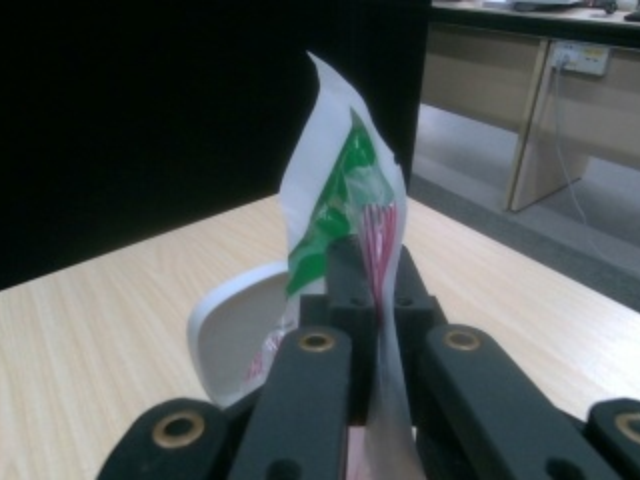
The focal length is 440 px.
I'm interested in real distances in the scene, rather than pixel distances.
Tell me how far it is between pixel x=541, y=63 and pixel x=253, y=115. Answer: 113.8 centimetres
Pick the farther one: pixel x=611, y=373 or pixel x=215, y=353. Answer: pixel x=611, y=373
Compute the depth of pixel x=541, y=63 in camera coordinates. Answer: 151.0 centimetres
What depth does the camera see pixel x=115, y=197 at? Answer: 82.1 centimetres
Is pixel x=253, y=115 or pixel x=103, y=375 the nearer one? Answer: pixel x=103, y=375
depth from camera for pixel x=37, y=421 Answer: 35.4 centimetres
